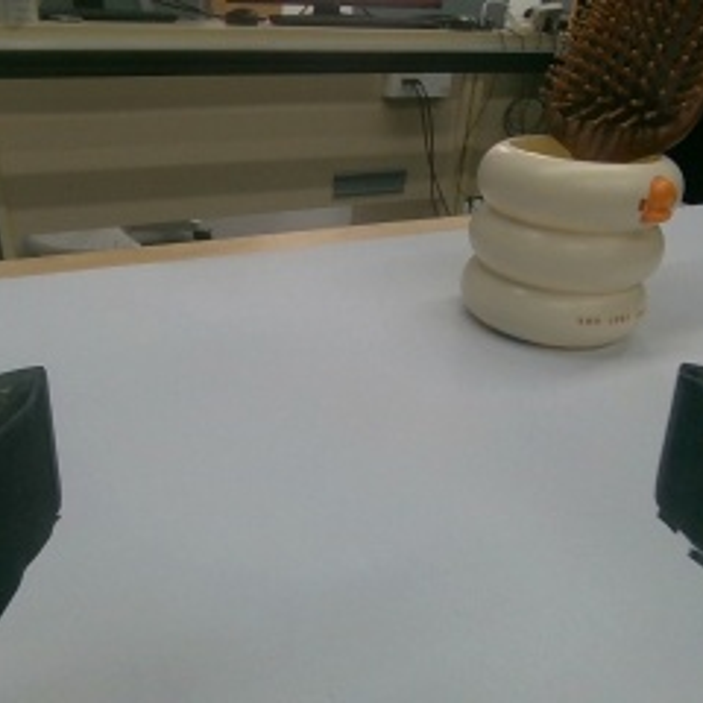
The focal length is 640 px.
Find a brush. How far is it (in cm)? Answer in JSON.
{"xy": [634, 77], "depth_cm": 31.1}
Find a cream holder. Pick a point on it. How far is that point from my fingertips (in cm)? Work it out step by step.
Where the fingertips would meet: at (346, 387), depth ≈ 11.2 cm
Cream holder: at (563, 235), depth ≈ 31.5 cm
Forward = object depth - fingertip depth = 31.5 - 11.2 = 20.3 cm
Right of the fingertips ≈ 12.8 cm
Down from the fingertips ≈ -6.4 cm
Straight-line distance = sqrt(forward^2 + right^2 + down^2) = sqrt(20.3^2 + 12.8^2 + (-6.4)^2) = 24.8 cm
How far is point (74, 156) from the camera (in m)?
1.348
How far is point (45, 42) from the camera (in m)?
1.170
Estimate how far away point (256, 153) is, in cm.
150.1
